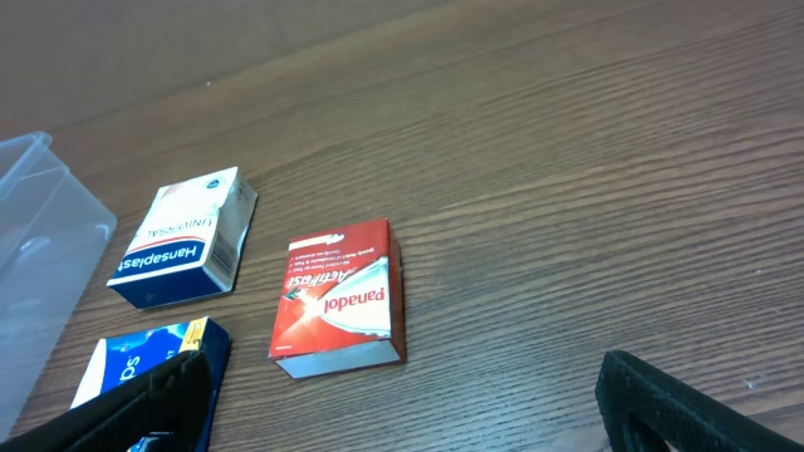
1. gripper has to go left to reach the red caplet box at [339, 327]? Format: JSON
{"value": true}
2. gripper has to go left to reach the container at [57, 221]? Format: JSON
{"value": true}
3. Robot, how far forward along the tool axis is the red caplet box from your fingertips (mm)? Format: JSON
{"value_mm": 104}
4. Would the container at [57, 221] remain out ahead of the end effector after it moves 600 mm forward? Format: JSON
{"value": false}
